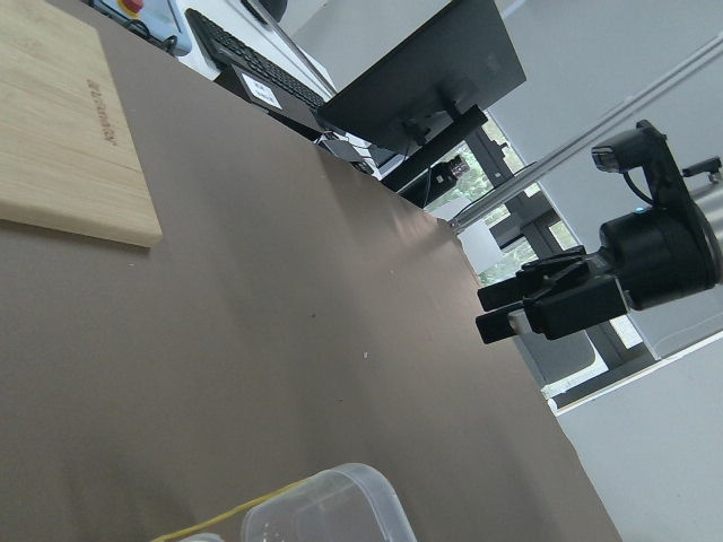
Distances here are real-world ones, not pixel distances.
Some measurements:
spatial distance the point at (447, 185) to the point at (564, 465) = 683 millimeters
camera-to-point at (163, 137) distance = 510 millimeters
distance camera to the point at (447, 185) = 1306 millimeters
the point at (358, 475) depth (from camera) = 238 millimeters
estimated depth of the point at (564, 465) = 993 millimeters
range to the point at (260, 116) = 737 millimeters
